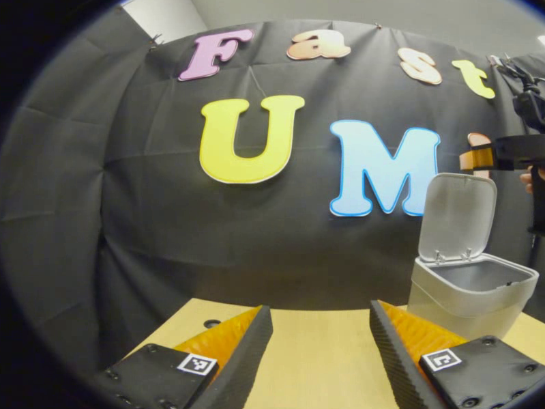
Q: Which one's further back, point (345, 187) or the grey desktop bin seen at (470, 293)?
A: point (345, 187)
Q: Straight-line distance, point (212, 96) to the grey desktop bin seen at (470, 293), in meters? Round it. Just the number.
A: 0.97
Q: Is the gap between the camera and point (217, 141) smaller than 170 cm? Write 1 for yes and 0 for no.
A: 1
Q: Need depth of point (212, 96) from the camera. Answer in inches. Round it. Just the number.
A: 29
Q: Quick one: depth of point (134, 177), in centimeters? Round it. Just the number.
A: 74
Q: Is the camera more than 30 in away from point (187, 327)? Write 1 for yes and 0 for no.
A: 0
